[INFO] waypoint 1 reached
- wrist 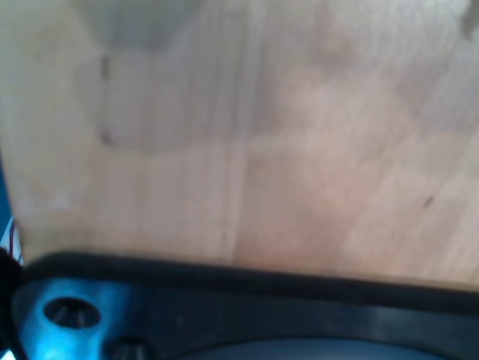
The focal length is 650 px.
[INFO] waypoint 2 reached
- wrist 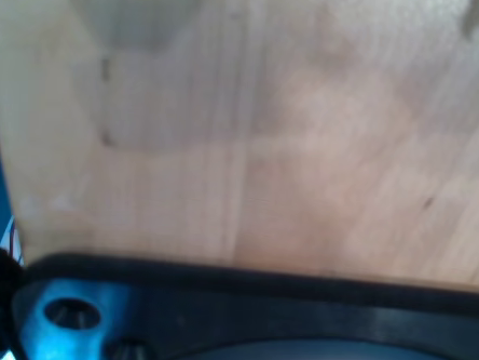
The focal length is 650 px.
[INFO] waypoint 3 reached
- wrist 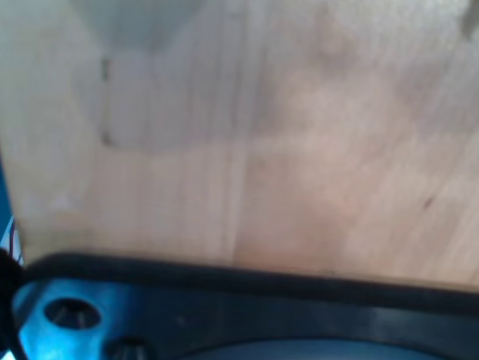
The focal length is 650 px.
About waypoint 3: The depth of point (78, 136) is 11.6 cm.
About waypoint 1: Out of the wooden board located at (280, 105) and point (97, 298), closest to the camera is the wooden board located at (280, 105).
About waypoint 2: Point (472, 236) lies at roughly 12.9 cm from the camera.
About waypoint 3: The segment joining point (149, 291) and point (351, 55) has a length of 6.4 cm.
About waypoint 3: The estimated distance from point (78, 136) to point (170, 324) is 4.9 cm.
